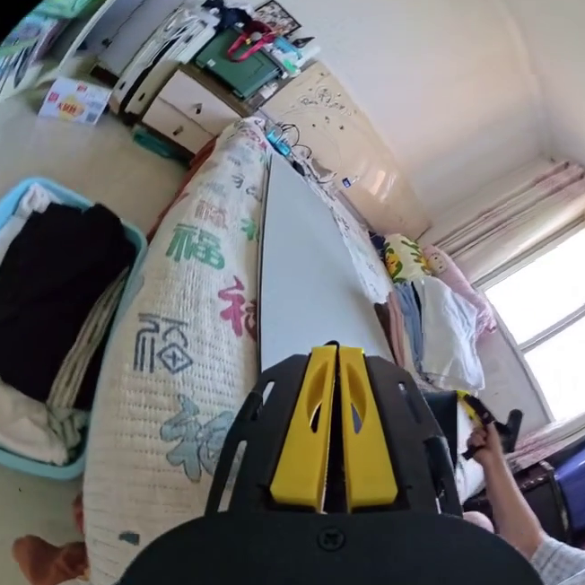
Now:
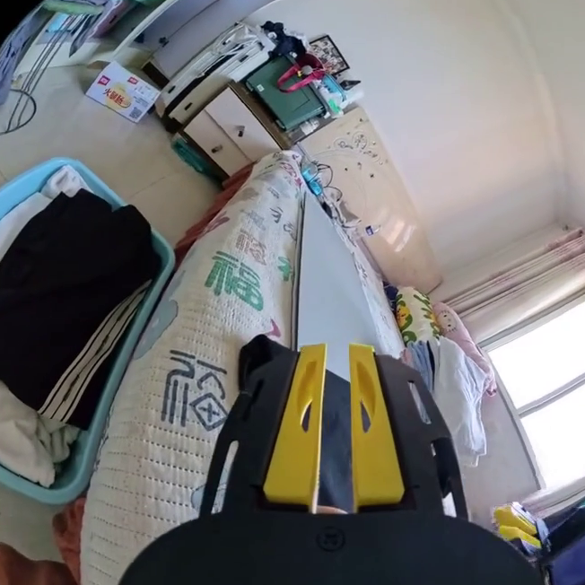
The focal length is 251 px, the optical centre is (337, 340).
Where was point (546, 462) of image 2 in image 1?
[553, 396]
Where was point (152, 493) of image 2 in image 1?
[129, 430]
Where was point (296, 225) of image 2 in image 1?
[261, 187]
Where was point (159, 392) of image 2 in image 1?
[130, 348]
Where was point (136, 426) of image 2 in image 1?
[114, 380]
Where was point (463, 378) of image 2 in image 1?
[451, 314]
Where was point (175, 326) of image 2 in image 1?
[142, 293]
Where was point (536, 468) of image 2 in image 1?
[544, 403]
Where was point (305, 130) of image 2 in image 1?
[264, 94]
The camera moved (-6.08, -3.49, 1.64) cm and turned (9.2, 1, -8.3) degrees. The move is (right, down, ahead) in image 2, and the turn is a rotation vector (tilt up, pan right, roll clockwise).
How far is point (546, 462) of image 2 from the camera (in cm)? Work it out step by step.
Same point in image 1: (553, 396)
Lens distortion: too large to triangulate
Depth by eye ≈ 148.1 cm
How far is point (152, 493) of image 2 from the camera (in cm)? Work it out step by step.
Same point in image 1: (129, 430)
Lens distortion: too large to triangulate
Depth by eye ≈ 13.2 cm
